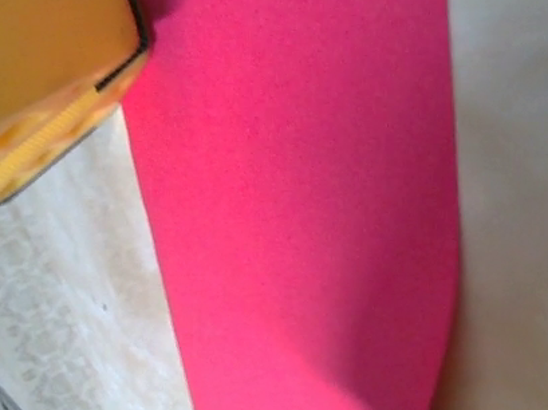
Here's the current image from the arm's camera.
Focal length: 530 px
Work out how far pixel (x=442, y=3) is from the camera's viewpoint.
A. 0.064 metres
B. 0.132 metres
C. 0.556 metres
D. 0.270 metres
A

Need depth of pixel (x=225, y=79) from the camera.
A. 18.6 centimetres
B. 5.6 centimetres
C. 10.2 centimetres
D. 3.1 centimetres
C

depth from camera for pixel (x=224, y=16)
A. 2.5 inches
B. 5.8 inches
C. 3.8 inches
C

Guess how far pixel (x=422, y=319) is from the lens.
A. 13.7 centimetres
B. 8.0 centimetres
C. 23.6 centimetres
B

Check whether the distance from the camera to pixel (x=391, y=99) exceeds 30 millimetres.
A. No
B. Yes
B

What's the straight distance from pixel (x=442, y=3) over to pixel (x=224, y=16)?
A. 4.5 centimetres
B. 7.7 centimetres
A

